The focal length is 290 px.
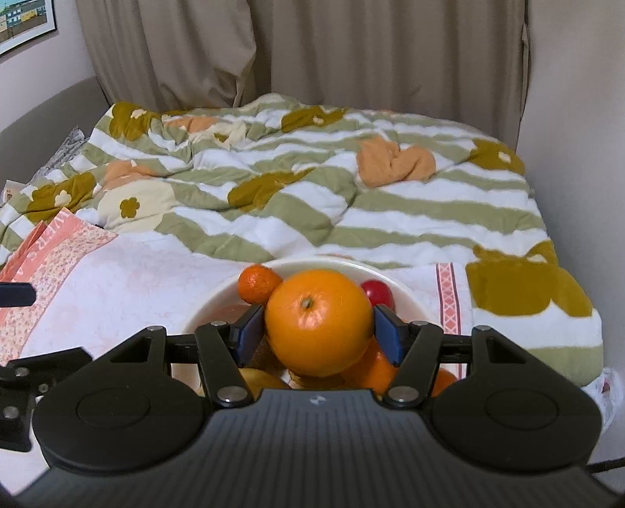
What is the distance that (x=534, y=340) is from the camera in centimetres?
28.5

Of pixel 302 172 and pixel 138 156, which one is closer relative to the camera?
pixel 302 172

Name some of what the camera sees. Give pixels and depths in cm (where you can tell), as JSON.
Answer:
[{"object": "white bowl", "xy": [219, 301], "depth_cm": 22.3}, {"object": "red plum", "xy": [377, 293]}, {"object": "small mandarin", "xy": [258, 283], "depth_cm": 21.1}, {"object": "large orange", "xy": [318, 322], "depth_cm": 11.7}]

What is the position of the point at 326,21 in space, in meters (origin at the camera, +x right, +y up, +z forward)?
(0.042, 0.896, 0.950)

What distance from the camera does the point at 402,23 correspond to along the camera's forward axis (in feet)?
2.860

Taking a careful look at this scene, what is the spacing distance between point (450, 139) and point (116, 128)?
123.4 centimetres

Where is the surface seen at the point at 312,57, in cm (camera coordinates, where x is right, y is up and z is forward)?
(-1.5, 79.7, 109.6)

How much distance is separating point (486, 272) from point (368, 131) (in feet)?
2.041

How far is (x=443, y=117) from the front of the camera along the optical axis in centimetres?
112.7

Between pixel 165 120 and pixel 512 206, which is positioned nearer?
pixel 512 206

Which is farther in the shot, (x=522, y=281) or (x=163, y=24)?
(x=163, y=24)

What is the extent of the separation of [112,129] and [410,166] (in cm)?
111.6

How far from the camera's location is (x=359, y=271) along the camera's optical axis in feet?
0.762

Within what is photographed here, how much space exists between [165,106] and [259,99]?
56.0cm

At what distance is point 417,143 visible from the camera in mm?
813

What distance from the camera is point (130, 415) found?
0.139 ft

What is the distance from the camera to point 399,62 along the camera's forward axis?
1.002 m

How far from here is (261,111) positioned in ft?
3.470
